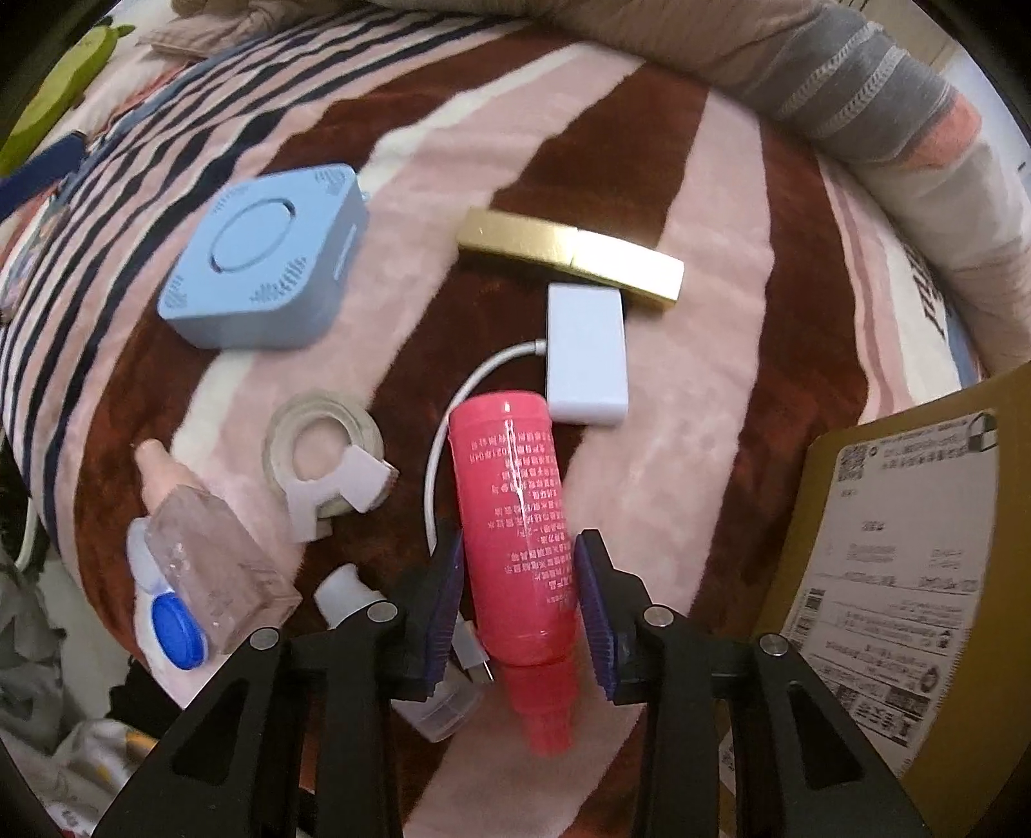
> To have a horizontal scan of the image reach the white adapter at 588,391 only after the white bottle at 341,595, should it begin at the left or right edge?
left
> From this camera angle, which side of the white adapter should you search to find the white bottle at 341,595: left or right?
left
